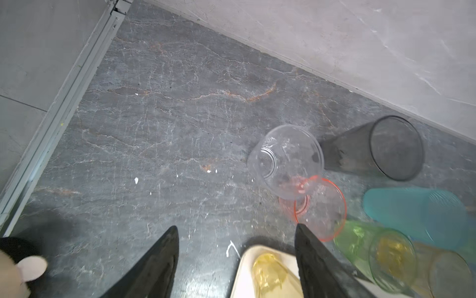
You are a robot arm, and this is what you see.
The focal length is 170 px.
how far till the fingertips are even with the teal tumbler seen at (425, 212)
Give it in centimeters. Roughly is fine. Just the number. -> 11
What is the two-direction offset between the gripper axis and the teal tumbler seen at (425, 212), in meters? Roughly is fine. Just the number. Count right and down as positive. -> 0.27, 0.10
